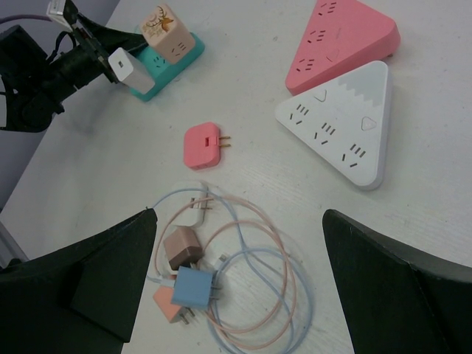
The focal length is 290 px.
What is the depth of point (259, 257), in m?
0.35
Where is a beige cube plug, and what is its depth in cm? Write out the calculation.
Position in the image: (166, 35)
Edges: (149, 15), (184, 55)
Size in pixels = √((184 - 149)² + (55 - 15)²) = 53 px
Actual size ≈ 8.1 cm
Depth = focal length × actual size / size in pixels = 290 × 8.1 / 53 = 44.3 cm
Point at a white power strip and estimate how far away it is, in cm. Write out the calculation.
Position in the image: (340, 117)
Edges: (327, 81), (374, 187)
Size in pixels = √((374 - 327)² + (187 - 81)²) = 116 px
Actual size ≈ 13.0 cm
Depth = focal length × actual size / size in pixels = 290 × 13.0 / 116 = 32.5 cm
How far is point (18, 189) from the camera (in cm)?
64.6
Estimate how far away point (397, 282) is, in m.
0.08
